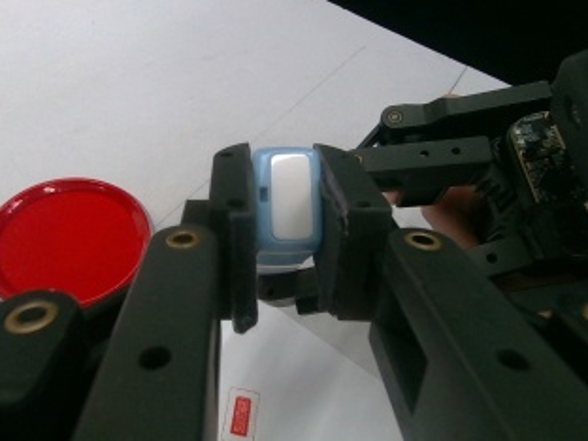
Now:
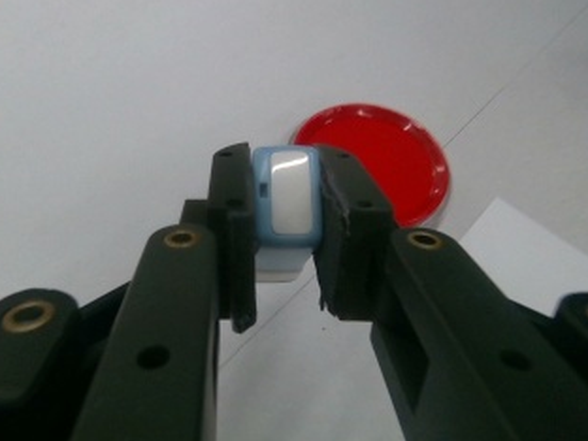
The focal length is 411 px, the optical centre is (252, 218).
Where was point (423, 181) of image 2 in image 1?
[123, 255]
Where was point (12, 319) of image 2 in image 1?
on the gripper
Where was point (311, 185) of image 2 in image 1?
moved
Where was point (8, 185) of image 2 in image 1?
out of view
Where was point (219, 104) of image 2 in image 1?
out of view
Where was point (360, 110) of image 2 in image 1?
[74, 185]
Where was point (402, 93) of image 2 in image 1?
[138, 163]
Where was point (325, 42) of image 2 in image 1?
[70, 114]
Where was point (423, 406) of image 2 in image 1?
on the gripper
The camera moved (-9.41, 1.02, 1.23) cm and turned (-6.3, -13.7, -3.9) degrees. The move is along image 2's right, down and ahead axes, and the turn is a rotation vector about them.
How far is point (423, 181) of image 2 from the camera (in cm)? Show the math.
In image 1: (123, 255)
Lens distortion: small
Corrected for the turn = (123, 255) rotated by (6.3, 13.7, 3.9) degrees = (225, 204)
Shift in x = 225 - 423 = -198 px
Pixels from centre = 225 - 252 = -27 px
Depth = (focal length × move right - pixels from centre × move ahead) / shift = (411 × (-9.41) - (-27) × 1.23) / (-198) = (-3867.51 - (-33.21)) / (-198) = -3834.3 / (-198) = 19.4 cm
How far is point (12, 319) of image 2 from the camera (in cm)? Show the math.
In image 1: it moves with the camera, so can't triangulate
Depth ≈ 6.0 cm
